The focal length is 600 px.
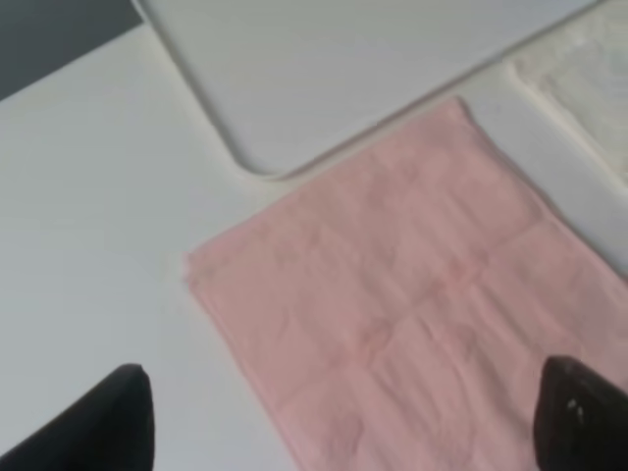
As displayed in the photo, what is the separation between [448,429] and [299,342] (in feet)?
0.358

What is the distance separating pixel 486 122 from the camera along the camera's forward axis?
458 millimetres

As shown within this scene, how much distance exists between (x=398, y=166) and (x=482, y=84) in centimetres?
9.7

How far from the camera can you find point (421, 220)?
43.0 cm

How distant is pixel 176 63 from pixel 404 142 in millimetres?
203

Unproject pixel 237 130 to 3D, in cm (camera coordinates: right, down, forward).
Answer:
(-5.9, -8.0, 47.2)

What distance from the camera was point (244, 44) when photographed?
0.502 m

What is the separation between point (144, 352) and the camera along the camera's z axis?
41.2 centimetres

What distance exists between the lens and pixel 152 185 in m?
0.460

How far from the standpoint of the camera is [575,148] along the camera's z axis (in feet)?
1.455

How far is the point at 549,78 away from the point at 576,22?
60 millimetres

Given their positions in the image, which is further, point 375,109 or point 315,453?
point 375,109

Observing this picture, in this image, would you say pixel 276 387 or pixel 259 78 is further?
pixel 259 78

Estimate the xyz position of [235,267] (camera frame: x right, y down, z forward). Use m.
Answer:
(-0.056, 0.025, 0.430)

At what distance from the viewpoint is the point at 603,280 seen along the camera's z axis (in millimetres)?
404

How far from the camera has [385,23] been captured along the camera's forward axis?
49.9cm

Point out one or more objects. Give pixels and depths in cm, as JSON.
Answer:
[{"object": "tray", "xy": [324, 68], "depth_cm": 48.7}, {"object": "pink towel", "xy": [412, 314], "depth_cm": 40.4}]
